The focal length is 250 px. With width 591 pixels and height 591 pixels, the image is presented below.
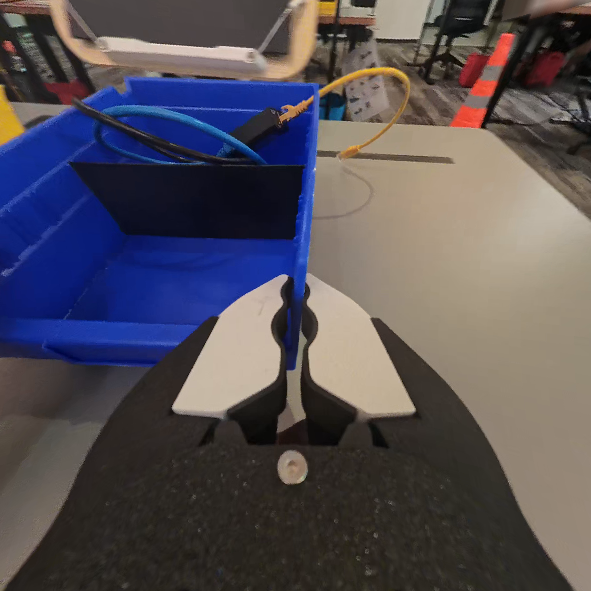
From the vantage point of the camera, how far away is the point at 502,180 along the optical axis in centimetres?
40.6

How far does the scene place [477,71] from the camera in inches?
120.65

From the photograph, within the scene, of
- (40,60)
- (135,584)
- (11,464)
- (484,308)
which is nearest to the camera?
(135,584)

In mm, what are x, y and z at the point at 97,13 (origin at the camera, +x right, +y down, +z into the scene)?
(-248, -353, 310)

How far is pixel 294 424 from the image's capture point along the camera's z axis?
0.588ft

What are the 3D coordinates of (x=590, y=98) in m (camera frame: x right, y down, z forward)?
(3.553, -2.381, 2.990)

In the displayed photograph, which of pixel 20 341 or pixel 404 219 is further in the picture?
pixel 404 219

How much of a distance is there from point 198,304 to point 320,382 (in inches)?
6.61

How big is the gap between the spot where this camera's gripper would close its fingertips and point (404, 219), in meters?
0.259

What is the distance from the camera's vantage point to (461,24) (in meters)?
3.122

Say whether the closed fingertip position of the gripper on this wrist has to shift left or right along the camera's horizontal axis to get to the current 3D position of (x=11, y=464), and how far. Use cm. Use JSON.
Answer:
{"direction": "left", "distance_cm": 18.2}

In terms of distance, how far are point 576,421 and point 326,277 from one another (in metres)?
0.227

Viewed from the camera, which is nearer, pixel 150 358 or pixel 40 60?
pixel 150 358

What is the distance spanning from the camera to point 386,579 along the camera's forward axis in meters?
0.037

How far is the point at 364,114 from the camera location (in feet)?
6.570

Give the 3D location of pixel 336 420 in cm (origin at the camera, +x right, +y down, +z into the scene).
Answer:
(1.1, 3.5, 6.9)

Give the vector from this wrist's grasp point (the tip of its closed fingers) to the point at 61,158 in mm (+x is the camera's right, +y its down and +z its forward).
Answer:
(-191, -102, 59)

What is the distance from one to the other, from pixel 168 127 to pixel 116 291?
0.210 m

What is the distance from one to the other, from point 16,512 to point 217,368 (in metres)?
0.191

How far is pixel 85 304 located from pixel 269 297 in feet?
0.651

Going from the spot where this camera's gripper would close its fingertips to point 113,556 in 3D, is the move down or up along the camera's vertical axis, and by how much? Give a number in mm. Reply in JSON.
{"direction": "down", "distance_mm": 50}

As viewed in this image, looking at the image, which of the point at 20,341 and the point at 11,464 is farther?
the point at 11,464

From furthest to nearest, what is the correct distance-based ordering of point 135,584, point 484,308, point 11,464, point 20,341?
point 484,308, point 11,464, point 20,341, point 135,584

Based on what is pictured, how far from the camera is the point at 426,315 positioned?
0.241 m

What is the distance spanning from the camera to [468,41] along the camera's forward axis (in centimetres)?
400.3

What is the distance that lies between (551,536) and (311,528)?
8.27 inches

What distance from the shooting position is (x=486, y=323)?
0.237m
